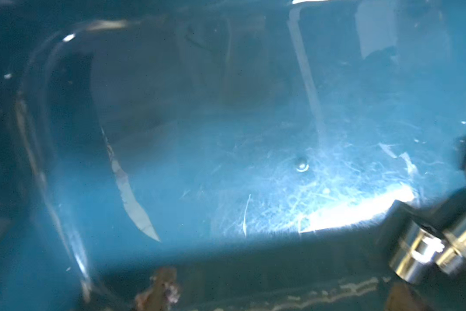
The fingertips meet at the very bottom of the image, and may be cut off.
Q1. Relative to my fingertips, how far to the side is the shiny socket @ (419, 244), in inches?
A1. right by 2.7

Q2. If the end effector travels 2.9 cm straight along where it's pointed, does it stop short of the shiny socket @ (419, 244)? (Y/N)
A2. Y.

